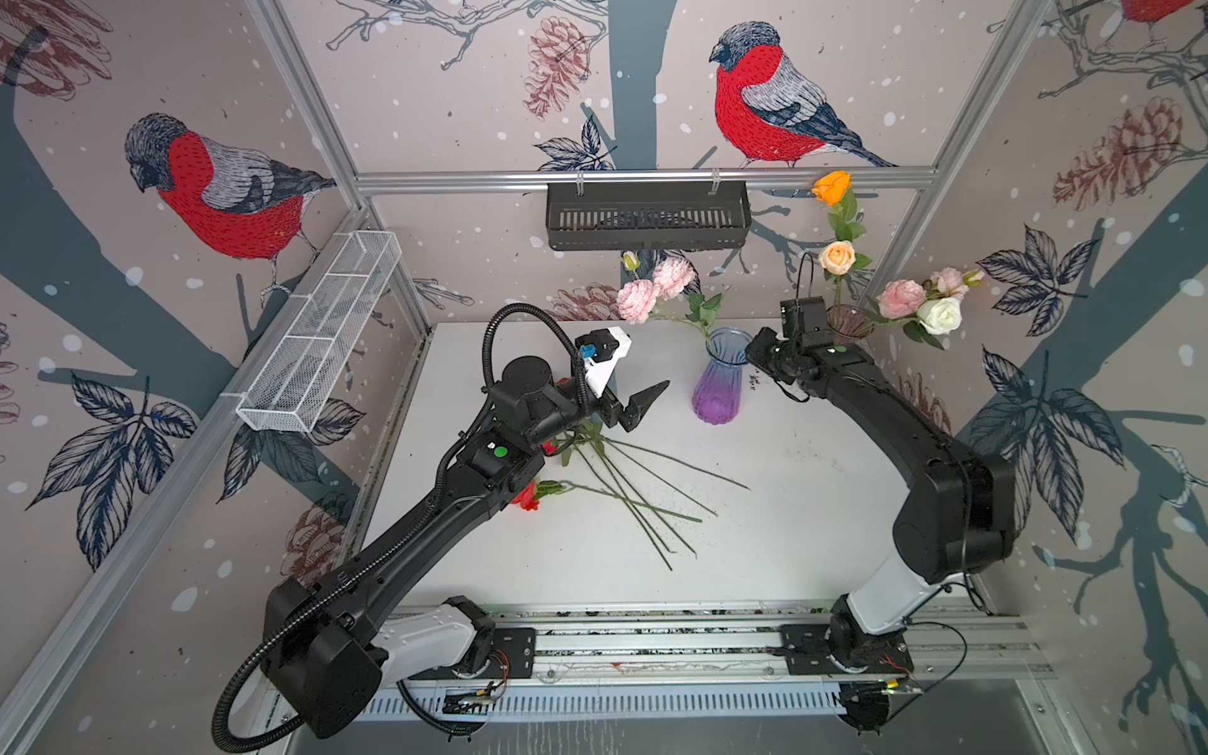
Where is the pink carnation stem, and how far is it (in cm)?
(903, 298), 82.9 cm
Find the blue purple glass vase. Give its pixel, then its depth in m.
(716, 396), 1.095 m
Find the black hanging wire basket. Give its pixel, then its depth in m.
(609, 219), 1.097 m
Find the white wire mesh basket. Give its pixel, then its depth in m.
(352, 271), 0.919 m
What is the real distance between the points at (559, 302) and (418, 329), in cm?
40.1
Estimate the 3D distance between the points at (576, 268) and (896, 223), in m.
0.773
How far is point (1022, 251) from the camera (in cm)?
75.2
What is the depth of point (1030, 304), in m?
0.736
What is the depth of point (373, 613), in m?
0.417
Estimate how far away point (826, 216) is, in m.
0.949
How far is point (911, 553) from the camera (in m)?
0.499
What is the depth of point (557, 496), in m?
0.925
